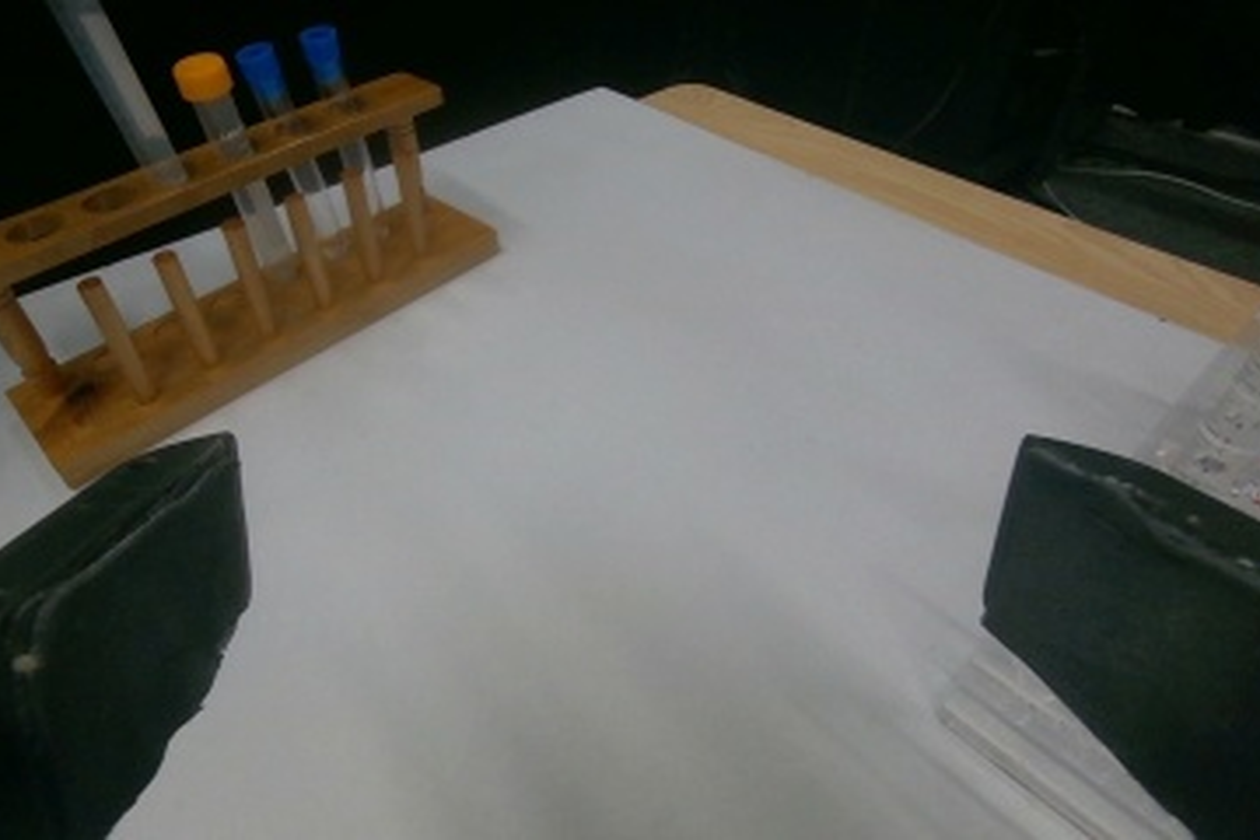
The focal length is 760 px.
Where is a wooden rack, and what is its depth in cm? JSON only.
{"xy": [110, 400], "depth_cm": 33.3}
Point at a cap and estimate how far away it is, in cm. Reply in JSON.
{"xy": [201, 71], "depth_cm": 30.9}
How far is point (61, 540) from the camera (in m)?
0.06
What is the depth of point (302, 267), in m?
0.40
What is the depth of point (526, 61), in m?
1.25
